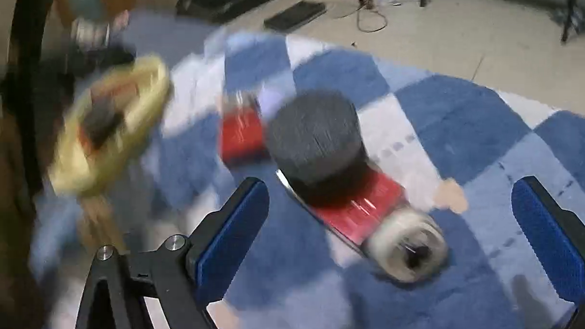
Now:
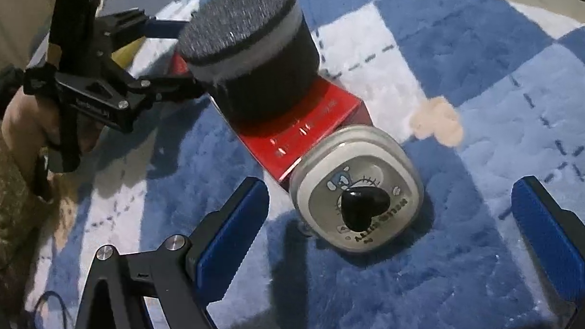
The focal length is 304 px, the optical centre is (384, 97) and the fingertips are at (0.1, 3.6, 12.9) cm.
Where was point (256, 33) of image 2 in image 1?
[336, 148]
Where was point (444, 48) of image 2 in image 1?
[452, 139]
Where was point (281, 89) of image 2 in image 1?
[345, 180]
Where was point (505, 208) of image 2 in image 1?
[495, 250]
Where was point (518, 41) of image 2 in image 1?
[504, 133]
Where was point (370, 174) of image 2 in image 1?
[420, 238]
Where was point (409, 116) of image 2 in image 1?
[431, 193]
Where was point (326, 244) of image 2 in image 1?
[386, 278]
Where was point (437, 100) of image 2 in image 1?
[449, 180]
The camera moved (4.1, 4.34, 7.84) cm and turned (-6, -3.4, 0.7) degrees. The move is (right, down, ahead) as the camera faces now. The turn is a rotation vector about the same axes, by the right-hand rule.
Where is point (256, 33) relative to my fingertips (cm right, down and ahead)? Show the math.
Match in image 1: (336, 148)
Lens distortion: too large to triangulate
Depth ≈ 12.7 cm
Right of the camera ≈ -5.8 cm
Down from the camera ≈ -2.9 cm
From the fingertips = (right, down, depth) - fingertips = (-5.8, -2.9, 12.7) - (0.1, 3.6, 12.9) = (-5.9, -6.5, -0.2) cm
Would the fingertips close on that exact spot? no
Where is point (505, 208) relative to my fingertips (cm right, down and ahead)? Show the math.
Match in image 1: (495, 250)
Lens distortion: too large to triangulate
Depth ≈ 12.4 cm
Right of the camera ≈ 5.5 cm
Down from the camera ≈ 5.1 cm
From the fingertips = (right, down, depth) - fingertips = (5.5, 5.1, 12.4) - (0.1, 3.6, 12.9) = (5.4, 1.5, -0.5) cm
Would the fingertips close on that exact spot? no
